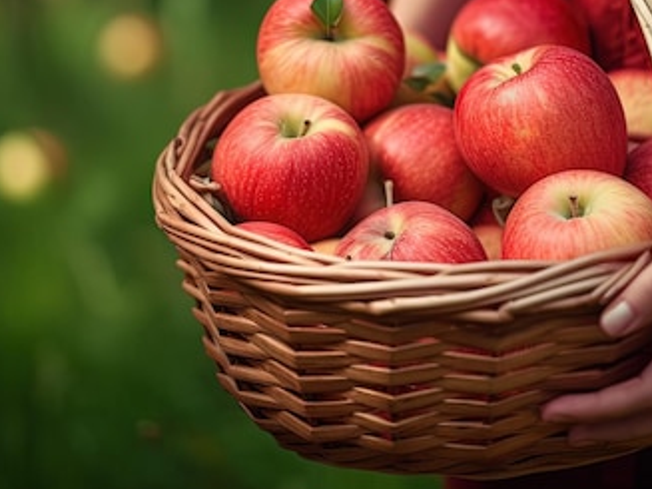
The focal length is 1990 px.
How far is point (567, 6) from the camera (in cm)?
113.6
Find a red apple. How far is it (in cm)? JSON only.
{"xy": [539, 118], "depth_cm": 99.9}
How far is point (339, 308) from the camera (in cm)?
90.4
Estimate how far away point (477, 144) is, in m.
1.029
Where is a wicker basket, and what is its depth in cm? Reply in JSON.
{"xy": [429, 320], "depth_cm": 90.0}
